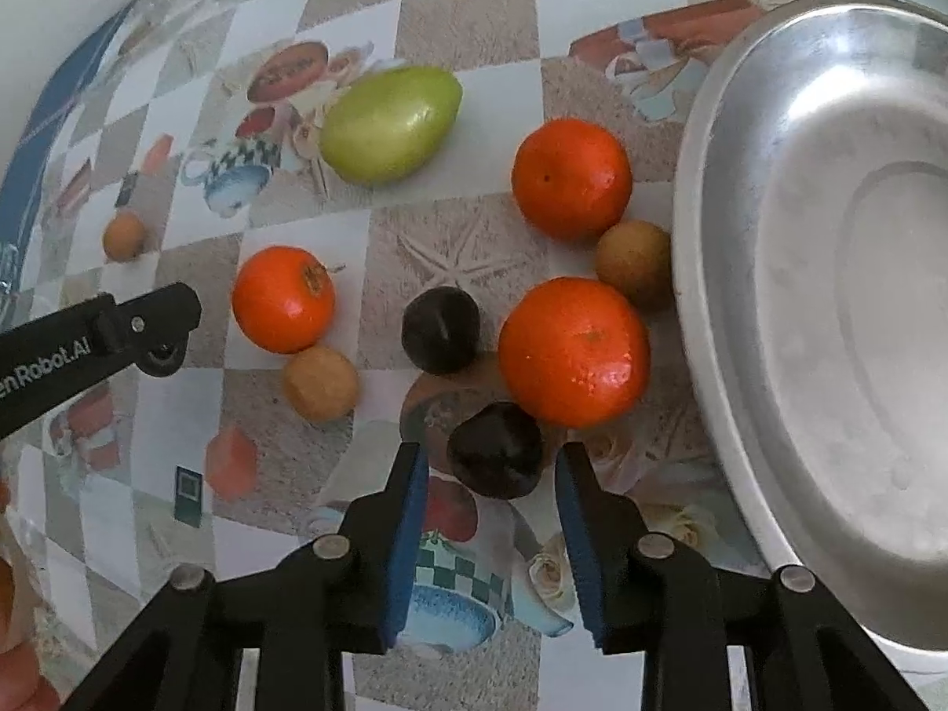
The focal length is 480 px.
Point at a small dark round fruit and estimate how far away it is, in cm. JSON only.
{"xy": [443, 320], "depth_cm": 13.5}
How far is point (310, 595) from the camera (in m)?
0.06
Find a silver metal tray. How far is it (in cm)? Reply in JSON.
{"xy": [897, 249], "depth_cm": 12.1}
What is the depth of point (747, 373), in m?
0.12
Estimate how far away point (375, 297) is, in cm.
16.7
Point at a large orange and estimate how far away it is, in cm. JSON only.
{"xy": [574, 351], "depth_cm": 11.3}
